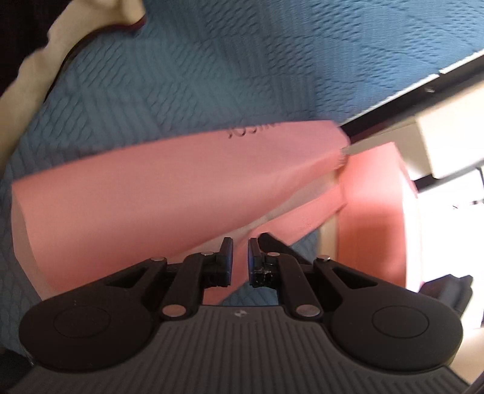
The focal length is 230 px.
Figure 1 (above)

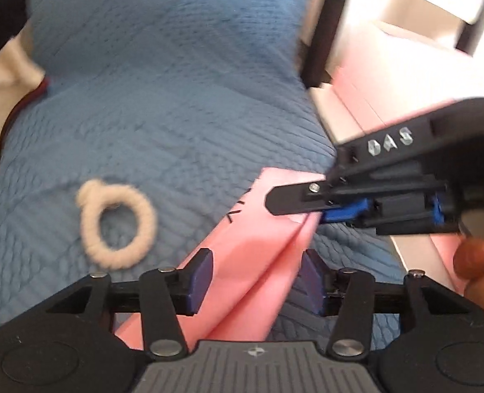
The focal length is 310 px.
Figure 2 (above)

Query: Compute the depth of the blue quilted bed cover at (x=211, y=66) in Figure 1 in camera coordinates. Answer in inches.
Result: 8.5
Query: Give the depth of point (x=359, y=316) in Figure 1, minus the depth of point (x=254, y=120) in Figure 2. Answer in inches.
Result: -10.9
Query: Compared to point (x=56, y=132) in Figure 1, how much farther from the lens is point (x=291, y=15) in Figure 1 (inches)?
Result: 3.6
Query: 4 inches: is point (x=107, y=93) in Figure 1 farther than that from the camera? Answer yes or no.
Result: yes
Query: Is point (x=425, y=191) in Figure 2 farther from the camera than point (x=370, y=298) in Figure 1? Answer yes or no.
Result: yes
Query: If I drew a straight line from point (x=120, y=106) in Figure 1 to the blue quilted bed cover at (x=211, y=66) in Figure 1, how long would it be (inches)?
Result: 4.6
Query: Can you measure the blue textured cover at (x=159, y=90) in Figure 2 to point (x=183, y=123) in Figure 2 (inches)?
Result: 2.6
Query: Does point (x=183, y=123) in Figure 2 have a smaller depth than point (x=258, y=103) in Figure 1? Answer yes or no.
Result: no
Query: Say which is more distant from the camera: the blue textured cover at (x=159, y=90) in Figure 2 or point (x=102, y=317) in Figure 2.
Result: blue textured cover at (x=159, y=90) in Figure 2
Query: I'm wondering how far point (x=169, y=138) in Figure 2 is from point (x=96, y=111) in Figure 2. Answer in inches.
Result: 3.7
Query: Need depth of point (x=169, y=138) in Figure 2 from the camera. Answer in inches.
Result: 11.5
